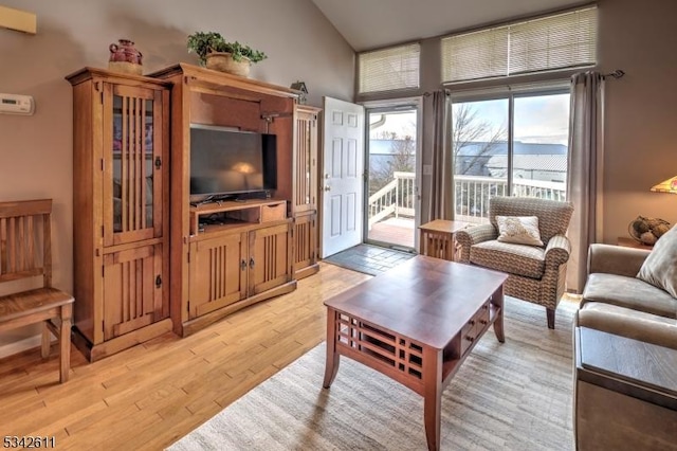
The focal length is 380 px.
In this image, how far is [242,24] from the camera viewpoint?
3676mm

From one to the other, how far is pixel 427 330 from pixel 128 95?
7.66ft

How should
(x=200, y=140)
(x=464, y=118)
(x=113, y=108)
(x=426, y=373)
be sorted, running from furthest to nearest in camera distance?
(x=464, y=118) → (x=200, y=140) → (x=113, y=108) → (x=426, y=373)

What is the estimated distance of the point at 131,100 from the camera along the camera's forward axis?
2.50m

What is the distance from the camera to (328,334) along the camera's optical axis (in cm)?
211

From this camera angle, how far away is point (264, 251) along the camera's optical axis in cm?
341

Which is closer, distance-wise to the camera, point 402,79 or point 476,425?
point 476,425

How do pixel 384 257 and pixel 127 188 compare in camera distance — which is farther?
pixel 384 257

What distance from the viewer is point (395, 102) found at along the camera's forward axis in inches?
197

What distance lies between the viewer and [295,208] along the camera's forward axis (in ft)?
12.8

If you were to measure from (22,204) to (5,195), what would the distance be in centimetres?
15

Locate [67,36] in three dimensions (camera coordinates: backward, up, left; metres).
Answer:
(-2.54, 1.26, 1.81)

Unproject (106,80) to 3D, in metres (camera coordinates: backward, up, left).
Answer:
(-2.35, 0.89, 1.43)

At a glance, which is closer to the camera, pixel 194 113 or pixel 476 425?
pixel 476 425

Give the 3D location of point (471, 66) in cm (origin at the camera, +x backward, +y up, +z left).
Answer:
(-437, 183, -152)

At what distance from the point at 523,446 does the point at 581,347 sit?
2.12ft

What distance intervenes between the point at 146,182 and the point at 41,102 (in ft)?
2.60

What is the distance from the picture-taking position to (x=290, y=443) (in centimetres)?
174

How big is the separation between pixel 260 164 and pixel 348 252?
1990 millimetres

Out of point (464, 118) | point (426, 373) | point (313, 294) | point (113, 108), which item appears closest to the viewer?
point (426, 373)

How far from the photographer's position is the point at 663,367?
1.25 m

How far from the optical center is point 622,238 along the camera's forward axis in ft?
11.0

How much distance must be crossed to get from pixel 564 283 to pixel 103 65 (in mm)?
3924
